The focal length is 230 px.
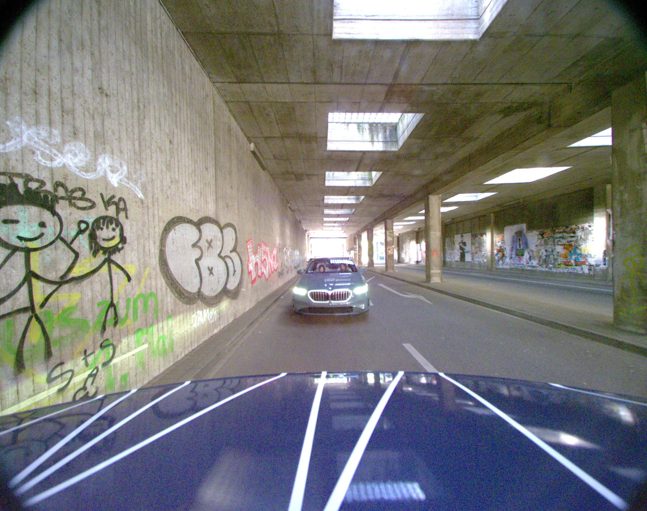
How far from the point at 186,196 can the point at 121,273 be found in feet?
5.53

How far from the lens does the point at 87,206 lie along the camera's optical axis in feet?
6.82

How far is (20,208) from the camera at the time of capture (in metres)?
1.61

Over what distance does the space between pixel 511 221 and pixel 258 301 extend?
17.9 meters

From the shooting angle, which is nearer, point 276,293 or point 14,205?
point 14,205

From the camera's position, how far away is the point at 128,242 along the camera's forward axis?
251 cm

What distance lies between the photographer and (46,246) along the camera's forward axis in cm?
177

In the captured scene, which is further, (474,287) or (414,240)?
(414,240)

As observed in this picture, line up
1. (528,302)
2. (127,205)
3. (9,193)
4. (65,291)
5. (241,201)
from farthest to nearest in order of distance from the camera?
(528,302), (241,201), (127,205), (65,291), (9,193)

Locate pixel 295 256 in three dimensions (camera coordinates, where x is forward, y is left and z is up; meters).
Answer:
(17.61, 2.28, 0.09)

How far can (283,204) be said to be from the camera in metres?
12.8

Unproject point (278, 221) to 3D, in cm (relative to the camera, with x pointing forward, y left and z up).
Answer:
(1114, 227, 179)

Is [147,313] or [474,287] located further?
[474,287]

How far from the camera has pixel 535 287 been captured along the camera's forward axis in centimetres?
1037

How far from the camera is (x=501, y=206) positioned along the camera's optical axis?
1659cm

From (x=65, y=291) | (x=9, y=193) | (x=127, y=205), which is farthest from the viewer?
(x=127, y=205)

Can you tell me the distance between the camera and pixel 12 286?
1566 millimetres

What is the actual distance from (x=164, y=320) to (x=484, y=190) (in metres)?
14.4

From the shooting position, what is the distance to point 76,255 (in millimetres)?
1993

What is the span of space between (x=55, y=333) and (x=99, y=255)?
0.74 metres

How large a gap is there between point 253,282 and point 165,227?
4.10 meters

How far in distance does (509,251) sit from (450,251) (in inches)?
302

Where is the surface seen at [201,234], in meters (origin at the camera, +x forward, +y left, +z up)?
(4.01, 2.18, 0.41)
